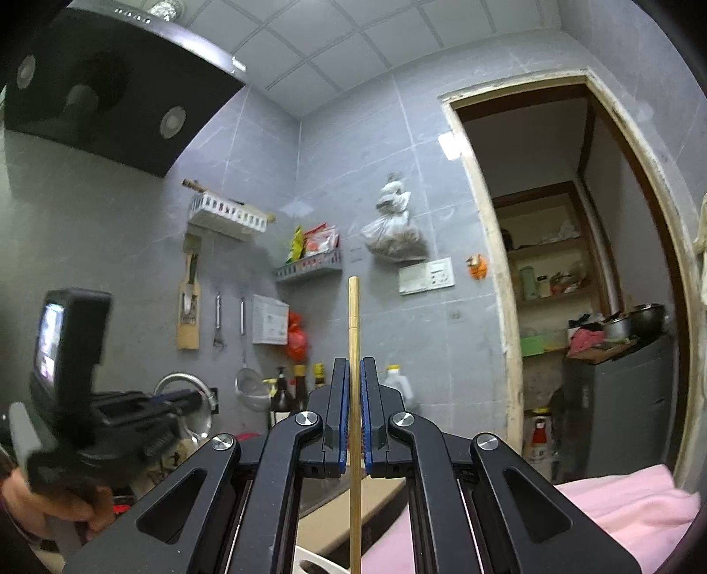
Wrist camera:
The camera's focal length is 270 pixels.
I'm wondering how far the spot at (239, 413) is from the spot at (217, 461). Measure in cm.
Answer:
Best guess: 83.9 cm.
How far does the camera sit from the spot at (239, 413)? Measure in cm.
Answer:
Looks like 75.9 cm.
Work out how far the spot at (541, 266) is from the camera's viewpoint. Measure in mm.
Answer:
Looks like 1665 mm.
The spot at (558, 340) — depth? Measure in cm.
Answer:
Looks like 146.1 cm.
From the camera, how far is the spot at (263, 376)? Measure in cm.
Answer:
Estimated at 87.8 cm.
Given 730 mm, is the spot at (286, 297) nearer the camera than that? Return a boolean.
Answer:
false
